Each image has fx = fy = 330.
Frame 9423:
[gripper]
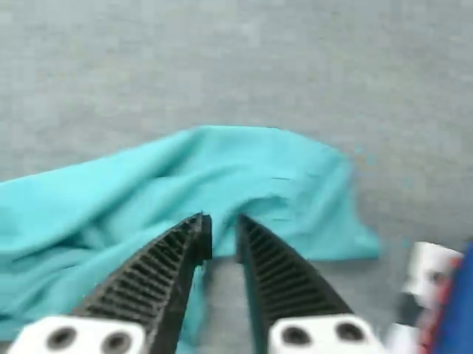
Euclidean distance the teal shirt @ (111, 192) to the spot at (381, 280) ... 7.7 inches
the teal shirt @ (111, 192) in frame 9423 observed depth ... 8.9 inches
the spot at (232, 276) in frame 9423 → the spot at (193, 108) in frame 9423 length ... 4.9 inches
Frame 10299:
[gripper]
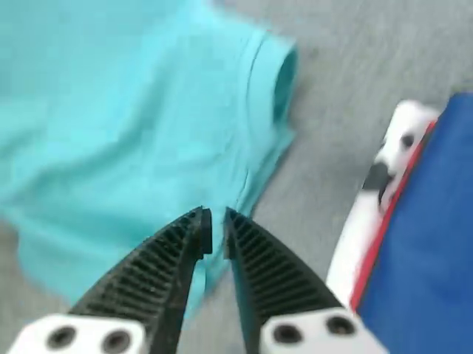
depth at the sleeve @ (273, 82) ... 7.6 inches
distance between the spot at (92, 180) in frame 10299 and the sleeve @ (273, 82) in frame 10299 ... 5.0 inches
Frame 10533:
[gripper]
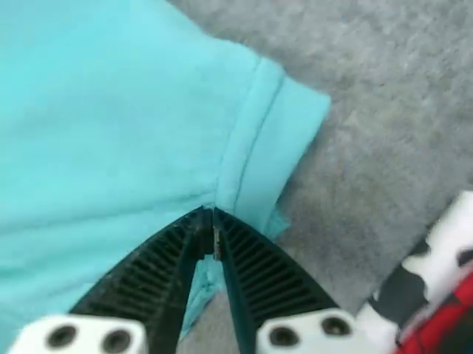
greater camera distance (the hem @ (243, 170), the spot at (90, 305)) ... the hem @ (243, 170)
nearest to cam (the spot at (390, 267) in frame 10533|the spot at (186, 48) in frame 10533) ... the spot at (186, 48) in frame 10533
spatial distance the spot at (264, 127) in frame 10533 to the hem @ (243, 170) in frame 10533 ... 0.7 inches
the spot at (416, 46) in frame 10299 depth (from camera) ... 8.3 inches
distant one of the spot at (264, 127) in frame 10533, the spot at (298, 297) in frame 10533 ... the spot at (264, 127) in frame 10533
